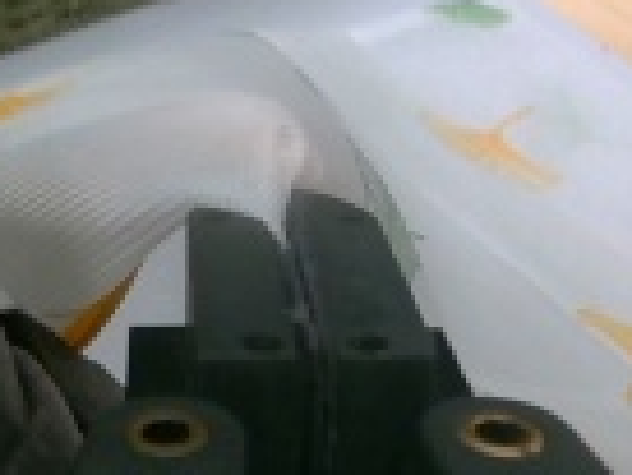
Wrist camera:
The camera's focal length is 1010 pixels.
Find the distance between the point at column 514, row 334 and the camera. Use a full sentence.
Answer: The distance from the camera to the point at column 514, row 334 comes out to 0.346 m.
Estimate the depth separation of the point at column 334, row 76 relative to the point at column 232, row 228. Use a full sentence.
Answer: The depth gap between the point at column 232, row 228 and the farther point at column 334, row 76 is 0.311 m.
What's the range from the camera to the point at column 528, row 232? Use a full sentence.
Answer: Relative to the camera, the point at column 528, row 232 sits at a depth of 0.376 m.
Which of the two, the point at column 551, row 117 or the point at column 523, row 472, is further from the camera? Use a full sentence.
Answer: Of the point at column 551, row 117 and the point at column 523, row 472, the one farther from the camera is the point at column 551, row 117.
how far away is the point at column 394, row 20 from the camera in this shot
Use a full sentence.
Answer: The camera depth at the point at column 394, row 20 is 0.454 m.
